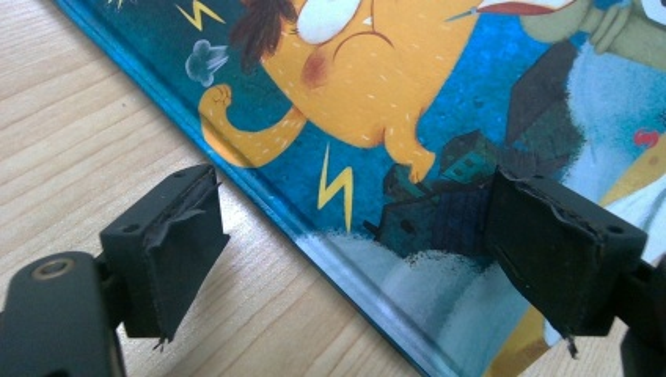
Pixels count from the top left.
### From where this photo was taken, how far away is the point at (292, 126)? I need it in inches. Leave out the unit.
4.4

### How much distance separates the camera from the book at pixel (409, 95)? I need it in inches. Leave out the unit.
4.1

### Would you say the point at (545, 102) lies more than 6 inches from where the camera is? Reply YES or NO.
NO

### Check whether the distance from the camera to the point at (314, 300) is below 2.7 inches. Reply YES or NO.
NO

### How far back from the lens is the point at (325, 87)? I need it in inches. Leave out the unit.
4.3

### How far is the book at pixel (409, 95) away from the point at (314, 300)? I need it in inches. Leave out the unit.
2.9

### Give me the range from the camera to the point at (209, 291). I need it in inches. Leave out the unit.
4.3

### Measure the straight-line distance from the point at (292, 126) to the point at (457, 22). I need it in inches. Leave out the unit.
2.3

